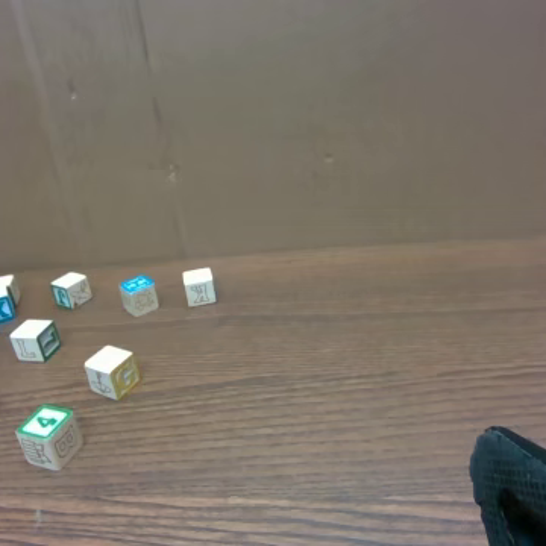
Should the gripper translate right or left in the image frame to increase separation from the white teal-sided wooden cube seen at 49,433?
(a) right
(b) left
-> (a) right
The white block seen at 112,372 right of hand?
(a) No
(b) Yes
-> (a) No
